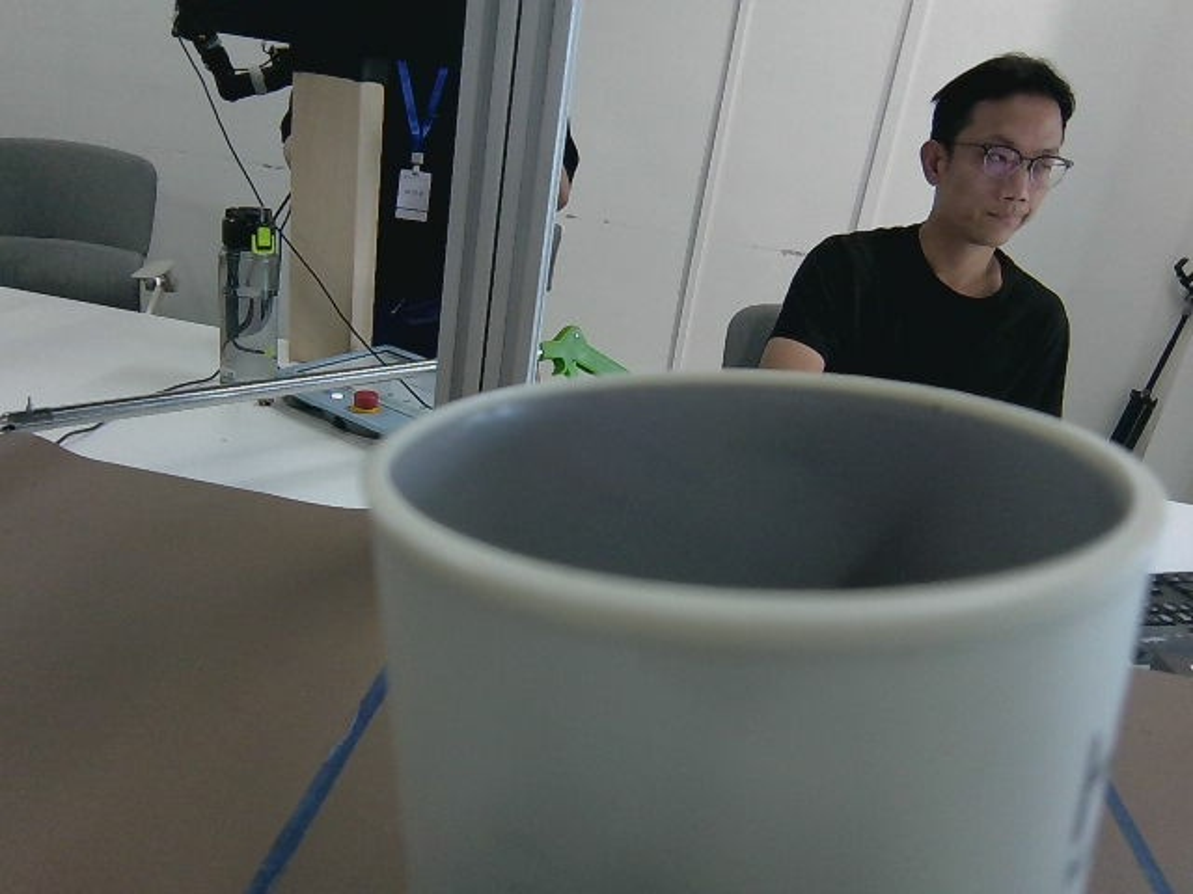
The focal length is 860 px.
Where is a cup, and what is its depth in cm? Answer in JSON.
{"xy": [735, 632], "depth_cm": 7.9}
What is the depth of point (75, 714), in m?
0.41
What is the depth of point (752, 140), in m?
2.26
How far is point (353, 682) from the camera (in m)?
0.47
